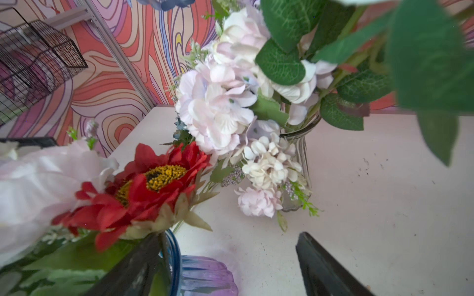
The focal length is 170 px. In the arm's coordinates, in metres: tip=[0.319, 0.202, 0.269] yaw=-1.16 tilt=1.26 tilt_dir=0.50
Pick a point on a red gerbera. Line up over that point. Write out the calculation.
Red gerbera: pixel (155, 178)
Spot straight below the gripper: (267, 292)
Offset right in the picture ≈ -0.044 m
Offset up in the picture ≈ 0.036 m
Picture right, in the arm's axes = (cos(yaw), sin(yaw)) = (cos(-1.16), sin(-1.16)) = (0.399, -0.917)
Picture up, in the arm's axes = (-sin(yaw), cos(yaw)) = (0.917, 0.399)
Move = offset right * picture right + offset up * picture up = -0.044 * (0.399, -0.917) + 0.036 * (0.917, 0.399) = (0.015, 0.055) m
Goal = tip + move = (0.319, 0.202) + (0.015, 0.055) = (0.334, 0.257) m
Distance to move = sqrt(0.015^2 + 0.055^2) = 0.057 m
Lined up before the move (within 0.02 m)? 0.057 >= 0.02, so no
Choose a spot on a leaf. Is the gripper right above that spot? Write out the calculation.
Leaf: pixel (282, 67)
Spot straight below the gripper: (267, 292)
Offset right in the picture ≈ 0.052 m
Offset up in the picture ≈ 0.077 m
Picture right, in the arm's axes = (cos(yaw), sin(yaw)) = (cos(-1.16), sin(-1.16)) = (0.399, -0.917)
Picture up, in the arm's axes = (-sin(yaw), cos(yaw)) = (0.917, 0.399)
Move = offset right * picture right + offset up * picture up = 0.052 * (0.399, -0.917) + 0.077 * (0.917, 0.399) = (0.091, -0.017) m
Goal = tip + move = (0.319, 0.202) + (0.091, -0.017) = (0.410, 0.185) m
Distance to move = sqrt(0.091^2 + (-0.017)^2) = 0.093 m
Lined up (within 0.02 m)? 0.093 >= 0.02, so no
